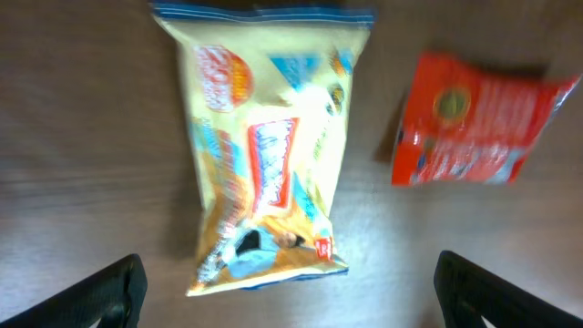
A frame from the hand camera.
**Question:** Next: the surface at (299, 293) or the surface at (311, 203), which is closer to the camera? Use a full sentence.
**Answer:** Of the surface at (311, 203) and the surface at (299, 293), the one nearer the lens is the surface at (311, 203).

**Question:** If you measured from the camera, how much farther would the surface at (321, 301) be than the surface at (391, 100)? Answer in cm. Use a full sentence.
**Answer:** Measured from the camera, the surface at (321, 301) sits behind the surface at (391, 100) by 6.7 centimetres.

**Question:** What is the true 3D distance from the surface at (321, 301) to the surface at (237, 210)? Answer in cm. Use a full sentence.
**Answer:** The direct distance between the surface at (321, 301) and the surface at (237, 210) works out to 17.8 centimetres.

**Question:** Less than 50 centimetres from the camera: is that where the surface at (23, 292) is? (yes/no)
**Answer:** yes

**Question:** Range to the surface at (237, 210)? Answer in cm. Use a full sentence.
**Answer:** The camera sees the surface at (237, 210) at a depth of 21.6 centimetres.

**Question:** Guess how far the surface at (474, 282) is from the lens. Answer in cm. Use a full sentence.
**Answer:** The z-distance from the camera to the surface at (474, 282) is 7.6 centimetres.

